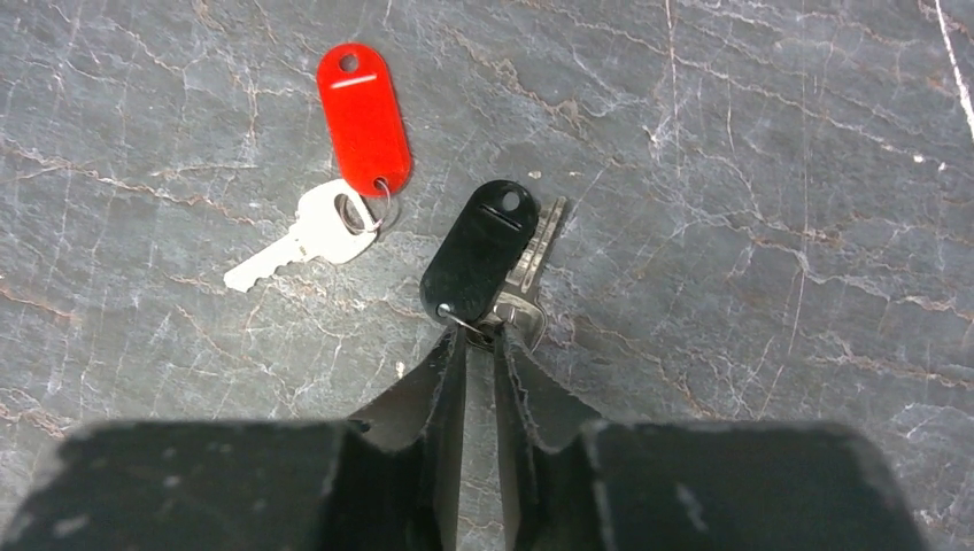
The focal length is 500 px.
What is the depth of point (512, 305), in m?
0.154
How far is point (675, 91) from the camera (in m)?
0.151
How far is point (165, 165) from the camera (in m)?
0.162
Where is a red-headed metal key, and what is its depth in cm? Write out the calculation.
Location: (360, 103)
Edge pixels: (344, 43), (384, 195)
Size in the image = sqrt((384 - 344)^2 + (195 - 43)^2) = 157 px
True size ≈ 4.9 cm
Depth = focal length * true size / size in the image = 500 * 4.9 / 157 = 15.6 cm
